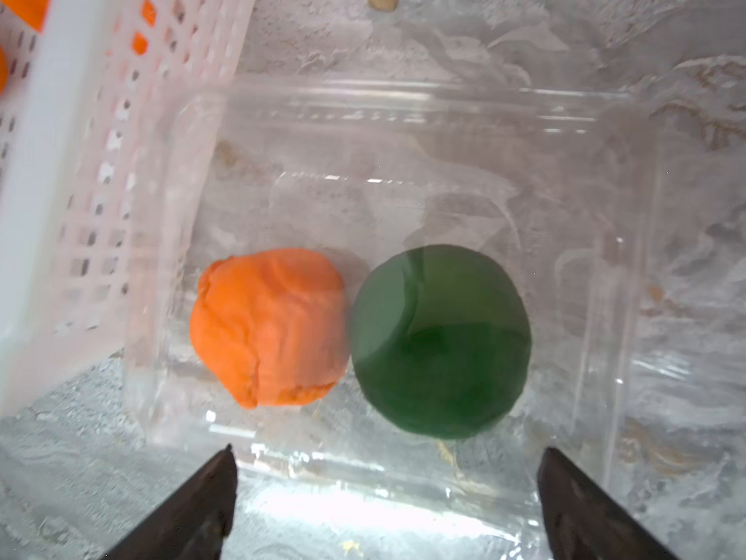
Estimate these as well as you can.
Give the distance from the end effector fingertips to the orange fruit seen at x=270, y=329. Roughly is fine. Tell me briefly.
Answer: Close to 69 millimetres.
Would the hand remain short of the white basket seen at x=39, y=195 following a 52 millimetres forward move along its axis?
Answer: no
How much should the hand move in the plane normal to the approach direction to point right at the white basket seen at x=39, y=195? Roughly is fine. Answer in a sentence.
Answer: You'd go 89 millimetres to the left and 68 millimetres up.
